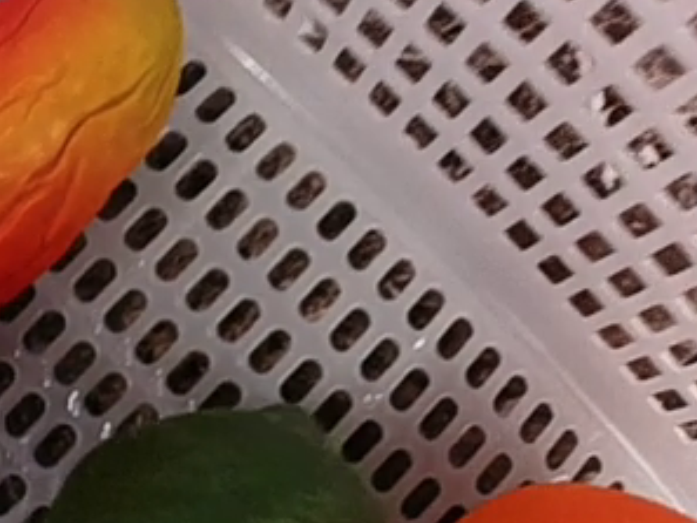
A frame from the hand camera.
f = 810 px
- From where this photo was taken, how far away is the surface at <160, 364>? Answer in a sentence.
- The camera is separated from the surface at <160, 364> by 16.8 centimetres.
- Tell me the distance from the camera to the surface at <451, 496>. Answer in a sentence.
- Looking through the camera, the surface at <451, 496> is about 17.6 centimetres away.
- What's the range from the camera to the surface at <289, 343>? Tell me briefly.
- The depth at the surface at <289, 343> is 17.7 centimetres.
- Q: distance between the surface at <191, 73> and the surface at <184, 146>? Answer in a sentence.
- The segment joining the surface at <191, 73> and the surface at <184, 146> has a length of 1.8 centimetres.
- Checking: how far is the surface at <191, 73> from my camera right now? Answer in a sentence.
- Relative to the camera, the surface at <191, 73> sits at a depth of 18.3 centimetres.
